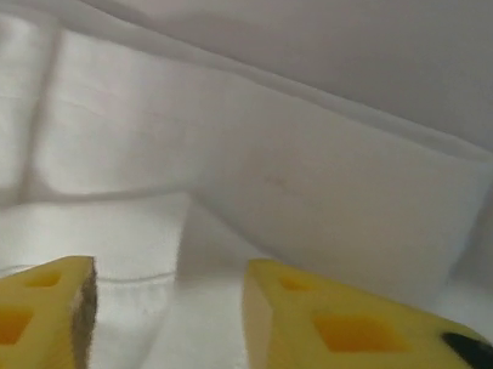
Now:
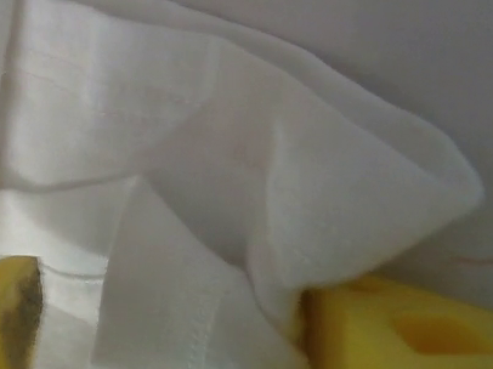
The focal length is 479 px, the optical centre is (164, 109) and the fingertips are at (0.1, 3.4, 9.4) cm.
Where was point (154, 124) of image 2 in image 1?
[181, 146]
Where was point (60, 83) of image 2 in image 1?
[94, 109]
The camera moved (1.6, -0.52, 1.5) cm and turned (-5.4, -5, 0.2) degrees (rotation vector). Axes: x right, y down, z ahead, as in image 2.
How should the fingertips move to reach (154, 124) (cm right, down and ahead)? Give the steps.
Same point in image 1: (181, 146)
Lens distortion: small
With the camera's turn undone = (181, 146) rotated by (5.4, 5, -0.2) degrees = (223, 101)
Disparity in x = 223 - 154 = 69 px
Pixels from centre = 223 - 164 = 59 px
Depth = (focal length × move right - pixels from centre × move ahead) / disparity = (479 × 1.6 - 59 × 1.5) / 69 = (766.4 - 88.5) / 69 = 677.9 / 69 = 9.8 cm
Right of the camera = (x - centre x) × depth / focal length = (154 - 164) × 9.8 / 479 = -0.2 cm
Down from the camera = (y - centre y) × depth / focal length = (124 - 109) × 9.8 / 479 = 0.3 cm
Offset = (right, down, depth) - fingertips = (-0.2, 0.3, 9.8) - (0.1, 3.4, 9.4) = (-0.3, -3.1, 0.4) cm
Between the fingers? no
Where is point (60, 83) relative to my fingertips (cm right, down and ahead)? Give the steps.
Same point in image 1: (94, 109)
Lens distortion: small
With the camera's turn undone = (94, 109) rotated by (5.4, 5, -0.2) degrees = (136, 64)
Disparity in x = 136 - 60 = 76 px
Pixels from centre = 136 - 164 = -28 px
Depth = (focal length × move right - pixels from centre × move ahead) / disparity = (479 × 1.6 - (-28) × 1.5) / 76 = (766.4 - (-42)) / 76 = 808.4 / 76 = 10.6 cm
Right of the camera = (x - centre x) × depth / focal length = (60 - 164) × 10.6 / 479 = -2.3 cm
Down from the camera = (y - centre y) × depth / focal length = (83 - 109) × 10.6 / 479 = -0.6 cm
Offset = (right, down, depth) - fingertips = (-2.3, -0.6, 10.6) - (0.1, 3.4, 9.4) = (-2.4, -4.0, 1.2) cm
Between the fingers? no
